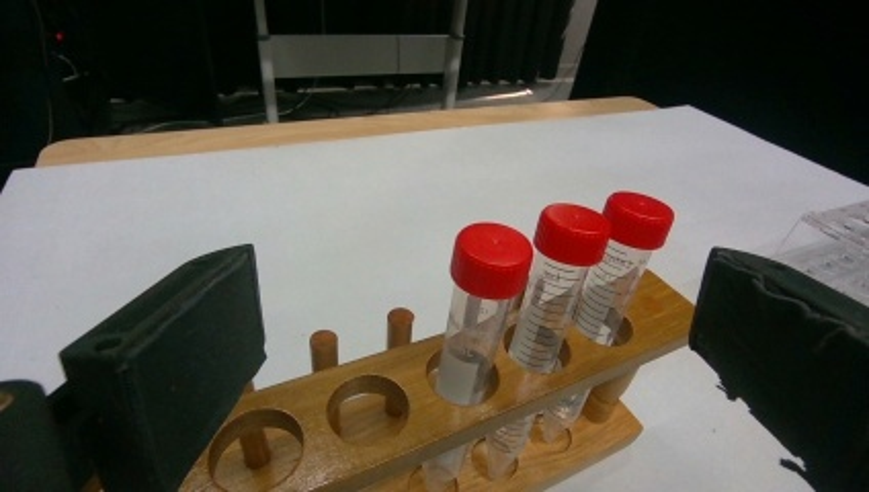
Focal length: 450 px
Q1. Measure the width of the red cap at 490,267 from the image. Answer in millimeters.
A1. For the red cap at 490,267, the width is 19mm.

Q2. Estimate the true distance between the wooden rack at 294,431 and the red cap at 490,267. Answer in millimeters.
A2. In the real scene, the wooden rack at 294,431 and the red cap at 490,267 are separated by 71mm, point to point.

